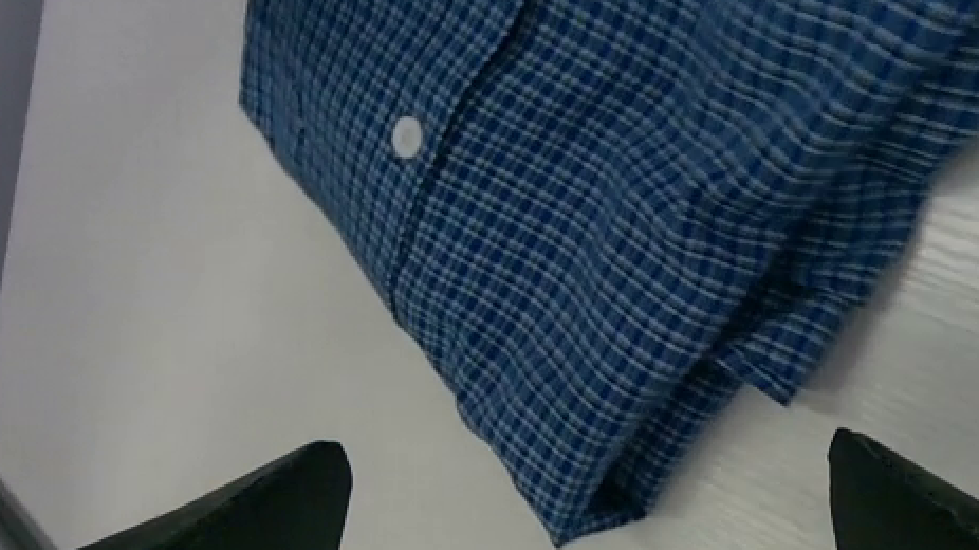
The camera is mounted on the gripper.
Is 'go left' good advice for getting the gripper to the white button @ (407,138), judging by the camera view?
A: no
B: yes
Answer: B
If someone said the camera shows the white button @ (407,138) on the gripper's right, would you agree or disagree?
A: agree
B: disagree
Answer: B
